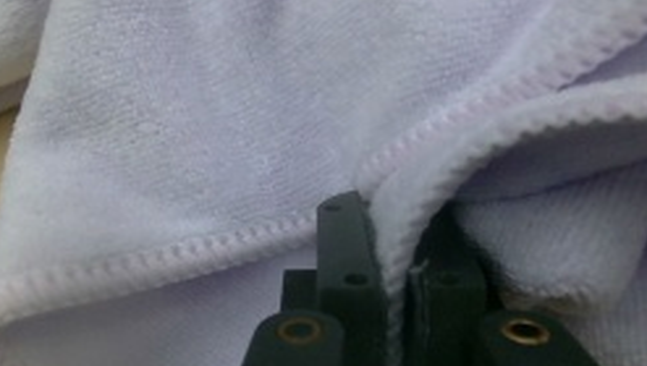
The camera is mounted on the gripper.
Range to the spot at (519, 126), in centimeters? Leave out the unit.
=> 7.4
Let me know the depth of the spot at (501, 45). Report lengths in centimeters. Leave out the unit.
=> 9.6
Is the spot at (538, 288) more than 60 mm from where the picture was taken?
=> yes
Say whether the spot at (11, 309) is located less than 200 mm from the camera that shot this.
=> yes
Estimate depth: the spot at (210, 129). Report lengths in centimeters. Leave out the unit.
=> 12.8
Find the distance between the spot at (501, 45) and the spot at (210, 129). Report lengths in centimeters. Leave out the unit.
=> 6.5
